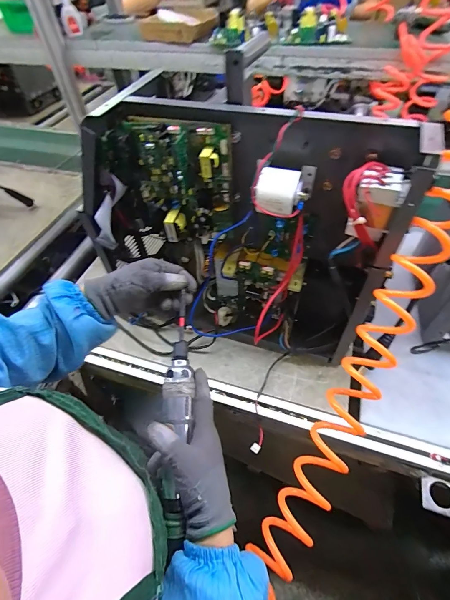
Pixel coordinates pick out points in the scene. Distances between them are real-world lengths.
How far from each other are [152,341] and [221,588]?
0.471 meters

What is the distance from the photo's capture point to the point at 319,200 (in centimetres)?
49.7

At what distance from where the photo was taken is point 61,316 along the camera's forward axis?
1.244ft

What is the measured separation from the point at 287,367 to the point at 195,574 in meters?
0.402

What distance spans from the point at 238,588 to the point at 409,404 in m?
0.463

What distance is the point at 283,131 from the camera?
404 mm

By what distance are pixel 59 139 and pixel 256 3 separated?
3.298ft

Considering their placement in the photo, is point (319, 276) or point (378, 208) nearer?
point (378, 208)

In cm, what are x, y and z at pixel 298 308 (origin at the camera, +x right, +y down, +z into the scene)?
(15.7, 1.9, 65.7)

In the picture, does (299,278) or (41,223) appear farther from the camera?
(41,223)

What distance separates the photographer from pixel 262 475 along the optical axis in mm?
1147

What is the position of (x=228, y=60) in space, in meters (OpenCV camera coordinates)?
(0.005, -0.316, 0.403)

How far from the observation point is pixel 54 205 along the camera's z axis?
1.039m

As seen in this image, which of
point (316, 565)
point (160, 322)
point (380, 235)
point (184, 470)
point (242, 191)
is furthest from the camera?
point (316, 565)

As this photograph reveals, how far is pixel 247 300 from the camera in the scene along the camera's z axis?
2.087 ft

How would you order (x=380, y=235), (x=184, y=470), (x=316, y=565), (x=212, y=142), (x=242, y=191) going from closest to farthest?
(x=184, y=470) < (x=380, y=235) < (x=212, y=142) < (x=242, y=191) < (x=316, y=565)

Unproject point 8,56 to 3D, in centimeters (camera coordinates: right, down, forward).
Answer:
(-58.8, -66.1, 82.4)

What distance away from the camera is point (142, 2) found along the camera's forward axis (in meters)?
1.551

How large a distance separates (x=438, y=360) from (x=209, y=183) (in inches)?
22.46

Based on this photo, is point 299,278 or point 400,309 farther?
point 299,278

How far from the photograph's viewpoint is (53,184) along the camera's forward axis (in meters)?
1.059

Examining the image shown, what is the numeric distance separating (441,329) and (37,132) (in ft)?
5.504

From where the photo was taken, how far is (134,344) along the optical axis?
686 millimetres
